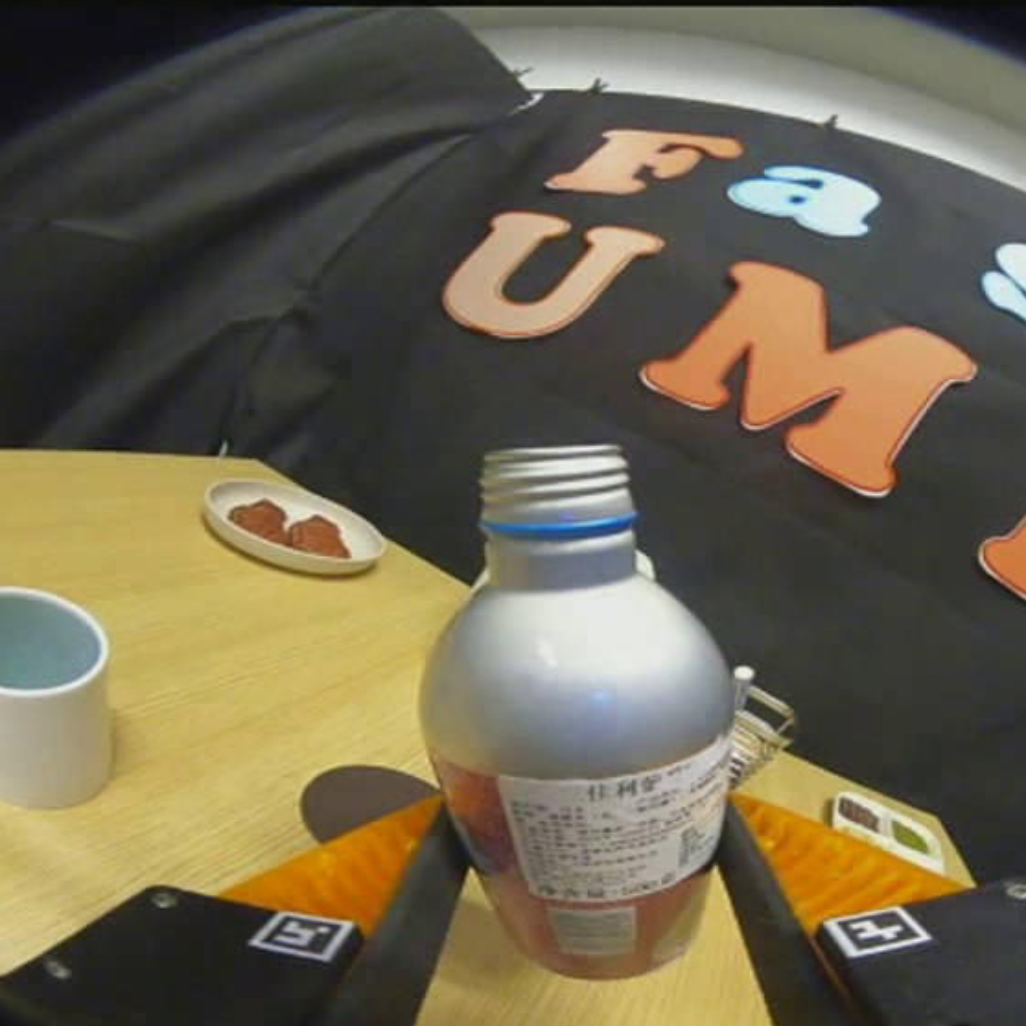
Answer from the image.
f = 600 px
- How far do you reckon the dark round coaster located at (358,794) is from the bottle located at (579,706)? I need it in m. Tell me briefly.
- Approximately 0.275 metres.
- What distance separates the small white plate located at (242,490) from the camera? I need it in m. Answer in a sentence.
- I'd say 0.583 metres.
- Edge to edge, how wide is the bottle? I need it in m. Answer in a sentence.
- It's about 0.058 metres across.
